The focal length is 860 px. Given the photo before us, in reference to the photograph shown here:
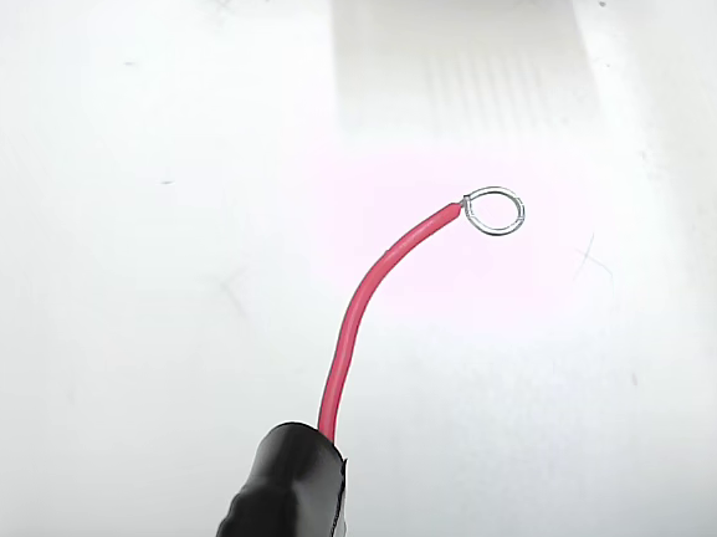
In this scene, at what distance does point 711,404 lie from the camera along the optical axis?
22.9cm

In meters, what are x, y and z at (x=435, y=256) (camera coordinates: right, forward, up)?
(0.023, 0.254, 0.003)

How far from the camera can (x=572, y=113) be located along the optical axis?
27.3 centimetres

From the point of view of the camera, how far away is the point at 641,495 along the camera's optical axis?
219 millimetres

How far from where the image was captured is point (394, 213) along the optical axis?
0.260 metres

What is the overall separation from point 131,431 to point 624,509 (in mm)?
141

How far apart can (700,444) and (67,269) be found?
7.89 inches

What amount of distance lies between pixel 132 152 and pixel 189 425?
97mm

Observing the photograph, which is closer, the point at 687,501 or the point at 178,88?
the point at 687,501

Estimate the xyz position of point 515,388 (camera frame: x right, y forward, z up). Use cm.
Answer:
(4.3, 23.5, -3.4)

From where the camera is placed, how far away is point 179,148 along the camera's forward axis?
275mm

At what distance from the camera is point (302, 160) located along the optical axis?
0.887 feet

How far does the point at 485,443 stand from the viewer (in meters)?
0.229

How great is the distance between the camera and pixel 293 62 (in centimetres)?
28.8

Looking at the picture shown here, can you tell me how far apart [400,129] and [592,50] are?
77 mm

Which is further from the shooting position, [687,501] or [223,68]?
[223,68]

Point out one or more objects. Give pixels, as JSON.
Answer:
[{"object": "red wire", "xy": [358, 295]}, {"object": "small ring", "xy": [496, 211]}]
